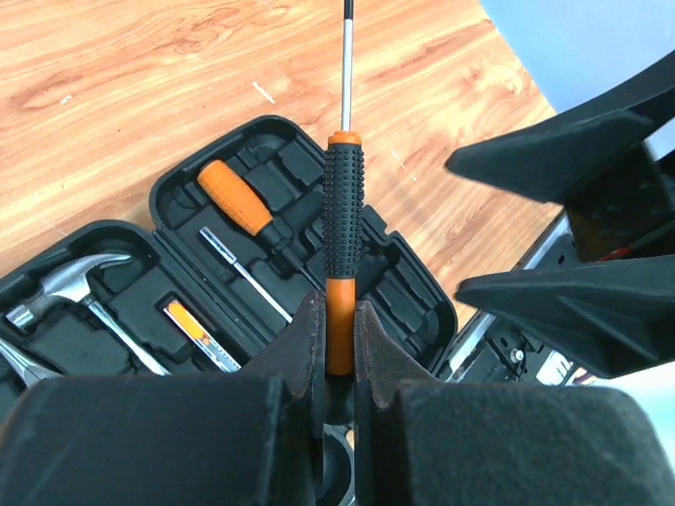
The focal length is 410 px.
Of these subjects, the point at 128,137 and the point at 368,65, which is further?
the point at 368,65

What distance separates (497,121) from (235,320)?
412 mm

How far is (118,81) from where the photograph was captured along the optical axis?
1.057 ft

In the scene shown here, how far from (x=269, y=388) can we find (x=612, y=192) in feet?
0.724

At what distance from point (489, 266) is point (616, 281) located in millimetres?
313

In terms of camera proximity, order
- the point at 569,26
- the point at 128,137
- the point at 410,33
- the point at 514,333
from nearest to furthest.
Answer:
the point at 128,137
the point at 514,333
the point at 410,33
the point at 569,26

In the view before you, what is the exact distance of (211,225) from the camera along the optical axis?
31.0cm

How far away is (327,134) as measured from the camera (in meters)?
0.396

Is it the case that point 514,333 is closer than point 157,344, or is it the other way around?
point 157,344

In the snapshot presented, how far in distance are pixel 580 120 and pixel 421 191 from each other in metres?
0.250

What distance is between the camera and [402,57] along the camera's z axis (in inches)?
18.48

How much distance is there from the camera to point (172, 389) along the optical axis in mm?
33

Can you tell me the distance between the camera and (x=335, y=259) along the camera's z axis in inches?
5.03

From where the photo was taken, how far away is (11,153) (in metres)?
0.278

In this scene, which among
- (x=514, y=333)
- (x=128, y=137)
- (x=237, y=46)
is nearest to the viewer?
(x=128, y=137)

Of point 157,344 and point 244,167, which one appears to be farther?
point 244,167

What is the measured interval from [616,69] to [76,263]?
0.658 metres

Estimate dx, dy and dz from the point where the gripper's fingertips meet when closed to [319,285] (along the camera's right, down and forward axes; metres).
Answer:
(-0.019, 0.004, 0.174)

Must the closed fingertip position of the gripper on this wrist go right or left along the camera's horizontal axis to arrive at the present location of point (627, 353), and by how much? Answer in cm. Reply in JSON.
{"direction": "right", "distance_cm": 11.7}

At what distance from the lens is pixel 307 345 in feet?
0.318

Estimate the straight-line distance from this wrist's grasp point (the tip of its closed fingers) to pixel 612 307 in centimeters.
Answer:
10.1

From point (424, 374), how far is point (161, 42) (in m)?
0.376

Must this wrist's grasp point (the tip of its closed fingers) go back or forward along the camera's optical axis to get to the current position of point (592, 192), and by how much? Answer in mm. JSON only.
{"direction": "forward", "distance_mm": 62}

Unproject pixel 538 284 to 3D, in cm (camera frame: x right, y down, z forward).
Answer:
(7.0, 1.0, 14.7)

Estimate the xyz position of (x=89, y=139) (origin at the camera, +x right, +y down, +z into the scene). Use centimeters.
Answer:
(-18.9, -8.7, 30.2)

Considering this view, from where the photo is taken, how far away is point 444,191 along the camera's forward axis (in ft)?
1.455

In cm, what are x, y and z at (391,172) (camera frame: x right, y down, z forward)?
(4.9, -8.6, 41.9)
